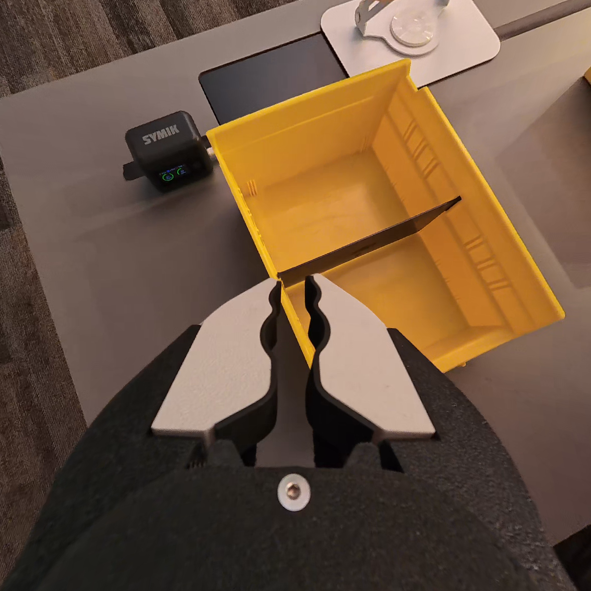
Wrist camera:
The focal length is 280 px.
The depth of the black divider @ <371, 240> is 27.8 cm.
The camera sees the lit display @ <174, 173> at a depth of 32.5 cm.
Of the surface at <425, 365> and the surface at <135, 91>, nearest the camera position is the surface at <425, 365>.
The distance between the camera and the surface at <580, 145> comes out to 37.4 cm.
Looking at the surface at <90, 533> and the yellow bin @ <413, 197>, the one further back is the yellow bin @ <413, 197>.
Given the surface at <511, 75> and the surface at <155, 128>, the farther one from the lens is the surface at <511, 75>.
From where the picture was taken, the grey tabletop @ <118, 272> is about 33.2 cm away.
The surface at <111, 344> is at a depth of 31.6 cm.
